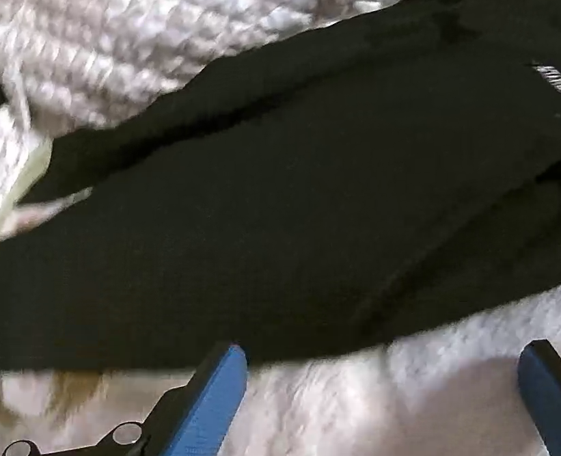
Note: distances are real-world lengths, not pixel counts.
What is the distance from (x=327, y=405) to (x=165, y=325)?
0.272ft

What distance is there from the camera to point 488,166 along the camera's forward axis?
146 mm

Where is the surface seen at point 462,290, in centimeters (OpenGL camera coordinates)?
(5.4, -1.9, -11.8)

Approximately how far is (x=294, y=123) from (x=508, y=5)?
168 millimetres

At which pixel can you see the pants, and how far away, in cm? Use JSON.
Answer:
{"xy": [314, 202], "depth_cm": 18.5}

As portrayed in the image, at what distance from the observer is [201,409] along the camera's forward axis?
9.0cm

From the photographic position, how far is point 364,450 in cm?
10.9

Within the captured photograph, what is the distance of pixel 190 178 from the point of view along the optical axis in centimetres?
26.6

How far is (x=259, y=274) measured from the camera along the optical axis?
0.17 metres

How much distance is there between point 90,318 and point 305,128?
161mm

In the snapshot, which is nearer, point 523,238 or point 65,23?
point 523,238

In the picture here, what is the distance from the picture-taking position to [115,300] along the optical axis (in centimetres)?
20.3

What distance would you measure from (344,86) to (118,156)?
0.22 metres

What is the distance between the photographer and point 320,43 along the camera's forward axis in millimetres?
333

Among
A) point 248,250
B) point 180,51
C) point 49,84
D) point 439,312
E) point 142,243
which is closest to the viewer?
point 439,312

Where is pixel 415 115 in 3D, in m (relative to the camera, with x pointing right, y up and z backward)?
(0.065, 0.056, -0.196)

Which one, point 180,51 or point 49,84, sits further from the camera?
point 49,84

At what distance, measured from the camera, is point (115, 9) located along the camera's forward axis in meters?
0.45
